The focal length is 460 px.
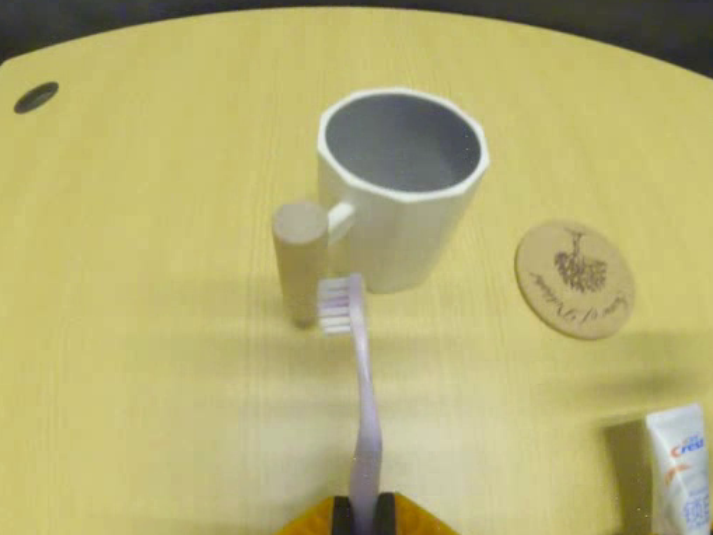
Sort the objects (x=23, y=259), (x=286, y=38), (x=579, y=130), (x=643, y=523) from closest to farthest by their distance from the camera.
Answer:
(x=643, y=523) < (x=23, y=259) < (x=579, y=130) < (x=286, y=38)

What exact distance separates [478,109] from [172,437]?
40.1 centimetres

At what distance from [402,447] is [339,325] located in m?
0.125

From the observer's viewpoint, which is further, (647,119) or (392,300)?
(647,119)

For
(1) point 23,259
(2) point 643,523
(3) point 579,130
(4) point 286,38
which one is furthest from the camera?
(4) point 286,38

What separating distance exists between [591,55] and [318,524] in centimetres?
66.8

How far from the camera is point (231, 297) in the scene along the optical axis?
282 millimetres

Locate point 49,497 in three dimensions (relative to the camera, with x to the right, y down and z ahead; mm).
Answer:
(-199, 162, 198)

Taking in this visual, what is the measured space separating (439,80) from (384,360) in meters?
0.334

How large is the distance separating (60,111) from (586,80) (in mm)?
616

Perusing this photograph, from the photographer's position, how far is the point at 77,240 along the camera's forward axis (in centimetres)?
30.5

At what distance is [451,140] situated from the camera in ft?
0.808

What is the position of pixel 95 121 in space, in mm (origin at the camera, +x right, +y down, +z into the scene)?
(-268, -181, 384)

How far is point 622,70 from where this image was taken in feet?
1.570

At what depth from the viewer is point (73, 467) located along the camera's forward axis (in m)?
0.212

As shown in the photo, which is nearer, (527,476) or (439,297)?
(527,476)

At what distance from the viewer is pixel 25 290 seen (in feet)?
0.915

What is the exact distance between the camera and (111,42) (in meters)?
0.482

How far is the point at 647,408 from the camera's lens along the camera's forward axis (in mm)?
245

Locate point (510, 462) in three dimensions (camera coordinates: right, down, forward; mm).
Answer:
(93, 129, 228)

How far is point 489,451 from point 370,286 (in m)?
0.137

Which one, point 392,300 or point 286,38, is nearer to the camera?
point 392,300

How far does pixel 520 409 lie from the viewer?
24.7 centimetres
